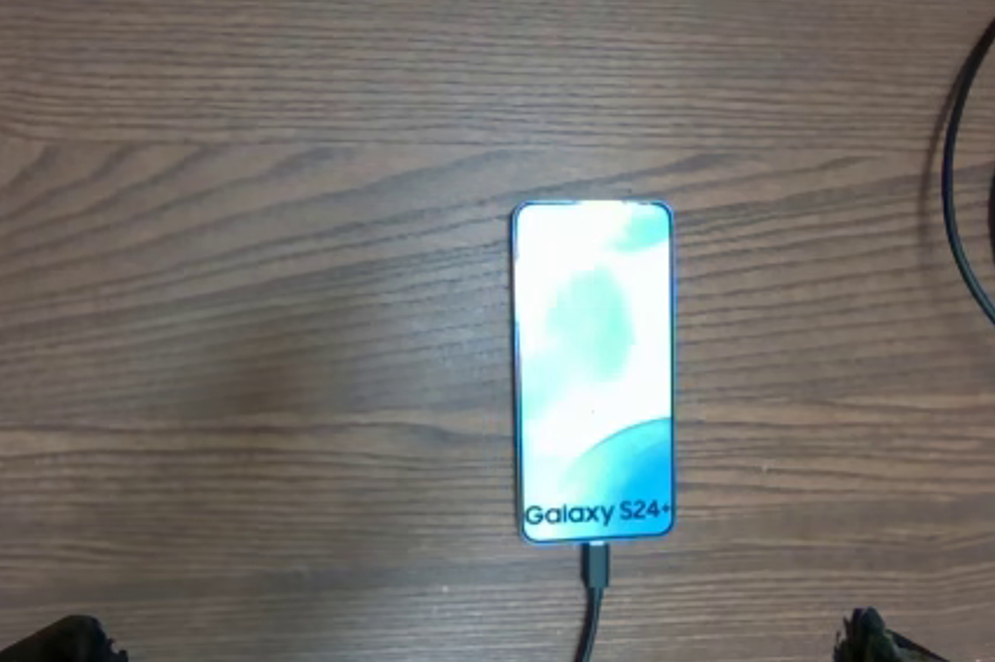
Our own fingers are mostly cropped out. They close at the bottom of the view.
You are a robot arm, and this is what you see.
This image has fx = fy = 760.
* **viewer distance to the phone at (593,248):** 35 centimeters
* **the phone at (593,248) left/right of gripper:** right
